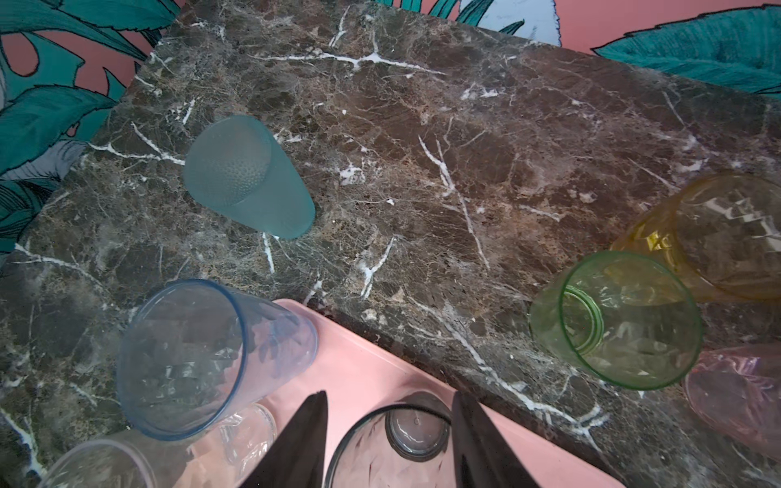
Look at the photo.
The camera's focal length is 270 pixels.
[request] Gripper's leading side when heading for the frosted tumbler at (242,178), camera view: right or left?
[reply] Left.
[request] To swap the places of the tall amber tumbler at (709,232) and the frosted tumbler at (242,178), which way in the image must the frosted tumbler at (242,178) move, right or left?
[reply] Right.
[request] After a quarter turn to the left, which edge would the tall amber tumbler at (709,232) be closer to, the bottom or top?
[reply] Top.
